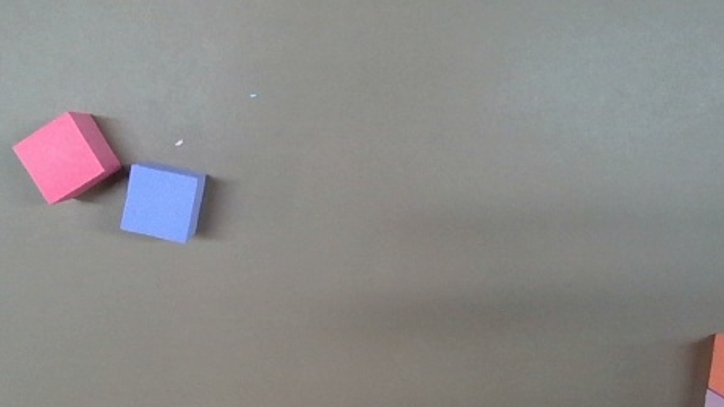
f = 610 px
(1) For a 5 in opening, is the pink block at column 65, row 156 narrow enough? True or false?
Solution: True
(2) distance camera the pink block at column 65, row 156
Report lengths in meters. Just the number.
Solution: 0.534
